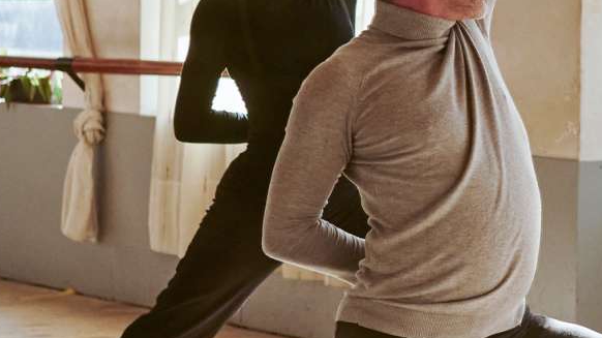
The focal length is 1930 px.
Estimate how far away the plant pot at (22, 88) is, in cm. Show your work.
Opposite edges: (0, 88), (53, 90)
Physical size ≈ 24.9 cm
Size in pixels = √((53 − 0)² + (90 − 88)²) = 53 px
Depth = focal length × physical size ÷ size in pixels = 1930 × 24.9 ÷ 53 = 906.7 cm
